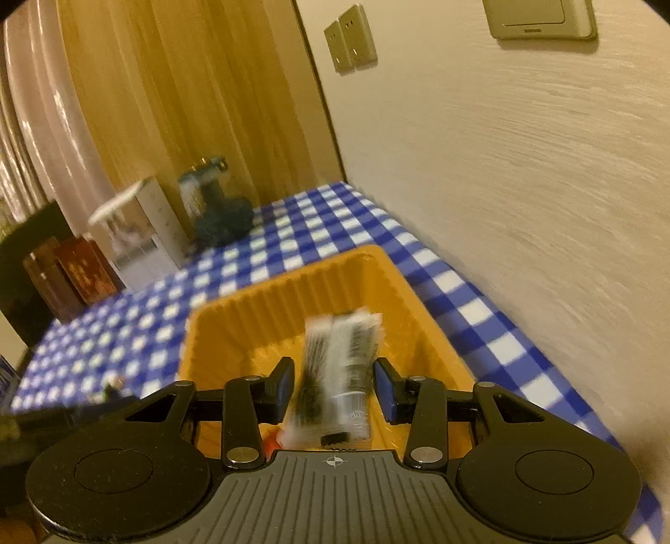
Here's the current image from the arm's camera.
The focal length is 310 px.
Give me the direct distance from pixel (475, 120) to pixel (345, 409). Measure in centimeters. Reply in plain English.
The distance from pixel (475, 120) to pixel (345, 409) is 23.6 centimeters.
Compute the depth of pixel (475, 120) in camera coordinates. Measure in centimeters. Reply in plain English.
The camera is separated from pixel (475, 120) by 21.2 centimeters.
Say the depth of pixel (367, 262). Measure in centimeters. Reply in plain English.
In camera coordinates, pixel (367, 262) has a depth of 31.3 centimeters.
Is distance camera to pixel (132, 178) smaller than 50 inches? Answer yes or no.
yes
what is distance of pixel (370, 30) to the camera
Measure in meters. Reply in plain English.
Pixel (370, 30) appears at a camera distance of 0.283 meters.
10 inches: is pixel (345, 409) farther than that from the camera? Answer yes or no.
no
